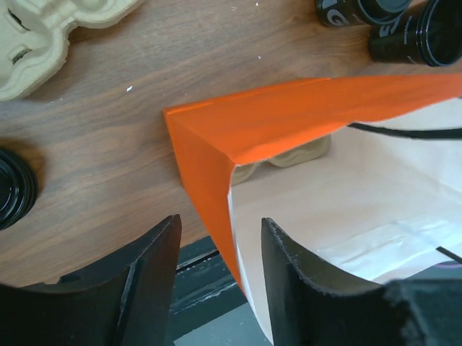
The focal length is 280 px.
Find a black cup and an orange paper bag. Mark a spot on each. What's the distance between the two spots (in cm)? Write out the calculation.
Black cup: pixel (334, 12), depth: about 35.2 cm
Orange paper bag: pixel (371, 205), depth: about 28.7 cm
Offset in the image plane: about 23.8 cm
Depth offset = 35.2 - 28.7 = 6.5 cm
Straight-line distance = sqrt(offset in the image plane^2 + depth offset^2) = sqrt(23.8^2 + 6.5^2) = 24.7 cm
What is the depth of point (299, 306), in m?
0.064
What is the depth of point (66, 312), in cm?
4.8
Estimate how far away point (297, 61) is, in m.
0.400
